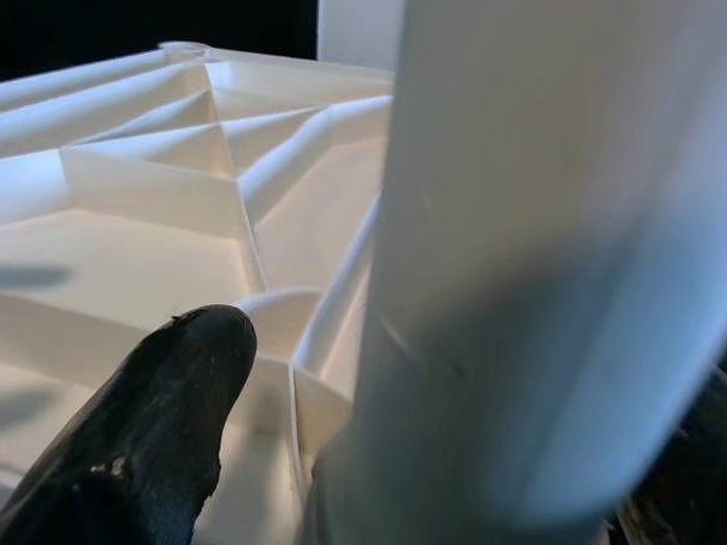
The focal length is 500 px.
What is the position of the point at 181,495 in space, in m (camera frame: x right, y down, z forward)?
(-0.025, 0.031, 0.067)

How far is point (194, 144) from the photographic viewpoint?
254 millimetres

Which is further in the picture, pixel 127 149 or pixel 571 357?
pixel 127 149

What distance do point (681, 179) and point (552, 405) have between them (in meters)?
0.027

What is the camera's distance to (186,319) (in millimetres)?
83

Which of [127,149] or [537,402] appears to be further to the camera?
[127,149]

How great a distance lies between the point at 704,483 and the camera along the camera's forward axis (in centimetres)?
6.1

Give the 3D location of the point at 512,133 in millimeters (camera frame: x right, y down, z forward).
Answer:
(18, -17, 59)

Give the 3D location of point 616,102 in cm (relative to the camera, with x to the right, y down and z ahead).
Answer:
(2.5, -1.7, 4.9)

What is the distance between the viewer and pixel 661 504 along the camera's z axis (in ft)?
0.208

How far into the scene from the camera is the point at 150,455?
0.060 metres

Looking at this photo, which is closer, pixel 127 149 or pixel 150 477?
pixel 150 477

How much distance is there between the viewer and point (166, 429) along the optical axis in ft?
0.208

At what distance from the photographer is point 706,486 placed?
6.1 centimetres

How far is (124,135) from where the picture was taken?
0.798ft

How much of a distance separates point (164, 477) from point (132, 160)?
7.18 inches

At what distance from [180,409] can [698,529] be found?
6.7 centimetres

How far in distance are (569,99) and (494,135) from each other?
0.034 ft

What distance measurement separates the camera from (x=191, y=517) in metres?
0.069

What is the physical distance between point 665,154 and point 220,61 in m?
0.440

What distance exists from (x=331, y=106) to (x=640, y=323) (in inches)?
12.20
